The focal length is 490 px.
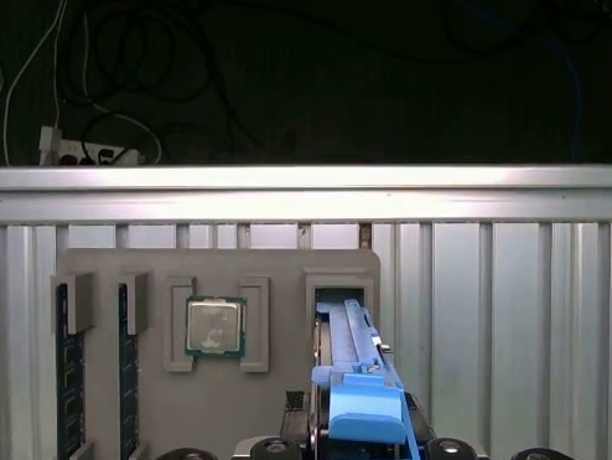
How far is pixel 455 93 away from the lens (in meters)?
1.136

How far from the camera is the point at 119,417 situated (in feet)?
0.970

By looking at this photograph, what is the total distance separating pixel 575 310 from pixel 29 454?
378 mm

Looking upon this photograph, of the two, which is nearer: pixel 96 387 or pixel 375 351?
pixel 375 351

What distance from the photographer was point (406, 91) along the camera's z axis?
1137mm

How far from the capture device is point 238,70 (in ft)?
3.749

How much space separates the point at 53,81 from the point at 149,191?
1.023 m

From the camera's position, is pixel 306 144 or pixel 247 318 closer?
pixel 247 318

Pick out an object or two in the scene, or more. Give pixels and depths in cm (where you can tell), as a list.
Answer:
- processor chip (214, 325): 30.4 cm
- disk (348, 336): 19.6 cm
- grey holder (281, 386)

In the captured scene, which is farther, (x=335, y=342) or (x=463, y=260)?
(x=463, y=260)

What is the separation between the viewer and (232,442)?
319 millimetres

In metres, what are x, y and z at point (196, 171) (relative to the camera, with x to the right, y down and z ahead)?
(-0.071, -0.038, 0.320)

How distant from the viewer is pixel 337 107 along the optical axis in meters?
1.141

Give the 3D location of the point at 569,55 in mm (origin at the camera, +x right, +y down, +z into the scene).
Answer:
(626, -415, 1127)

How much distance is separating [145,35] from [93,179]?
0.956 metres

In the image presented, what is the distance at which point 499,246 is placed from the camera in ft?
1.050

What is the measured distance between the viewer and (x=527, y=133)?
1.139 meters

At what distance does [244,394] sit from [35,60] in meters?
1.153
